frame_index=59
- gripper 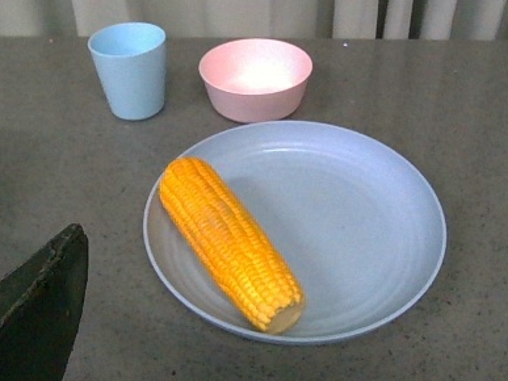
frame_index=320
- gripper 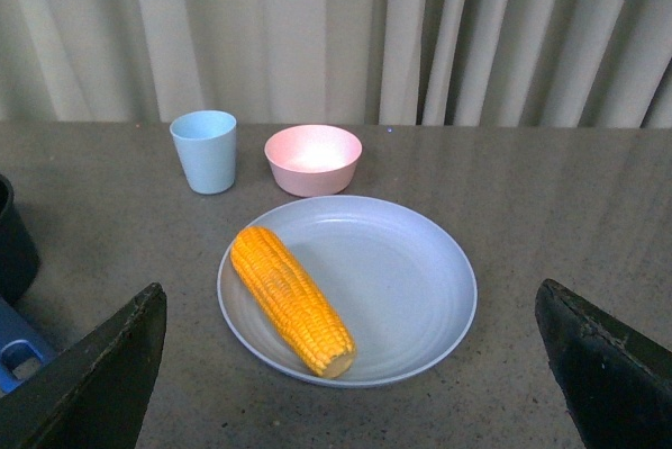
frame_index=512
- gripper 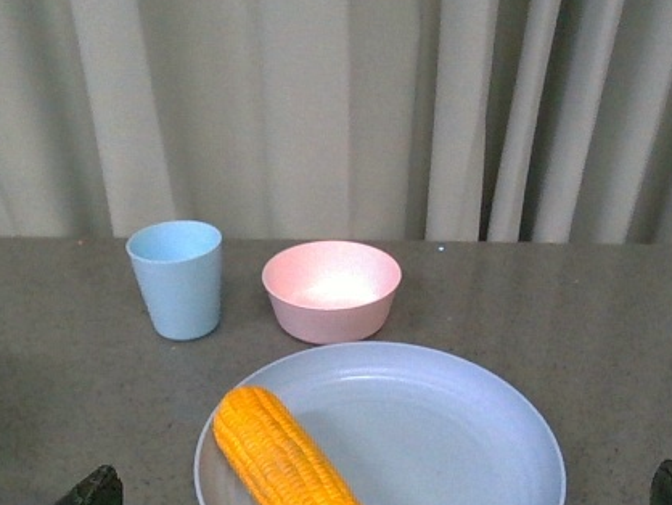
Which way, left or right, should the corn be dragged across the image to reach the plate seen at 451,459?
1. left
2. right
2.
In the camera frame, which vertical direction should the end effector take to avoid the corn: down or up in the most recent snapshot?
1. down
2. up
2.
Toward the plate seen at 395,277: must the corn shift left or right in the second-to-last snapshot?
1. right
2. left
1.
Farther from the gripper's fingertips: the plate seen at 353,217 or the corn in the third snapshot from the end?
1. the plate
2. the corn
1.
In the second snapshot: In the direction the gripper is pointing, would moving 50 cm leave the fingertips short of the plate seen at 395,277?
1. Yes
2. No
2.
